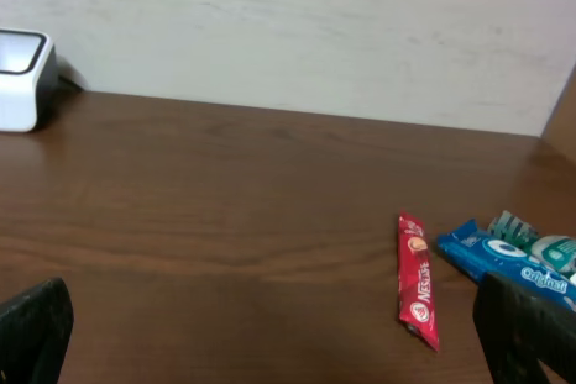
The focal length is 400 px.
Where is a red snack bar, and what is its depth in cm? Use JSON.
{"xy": [415, 298], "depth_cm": 31.8}
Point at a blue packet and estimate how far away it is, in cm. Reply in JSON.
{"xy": [480, 253], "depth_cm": 35.2}
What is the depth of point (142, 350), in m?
0.26
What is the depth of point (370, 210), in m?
0.43
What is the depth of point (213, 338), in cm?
27.4
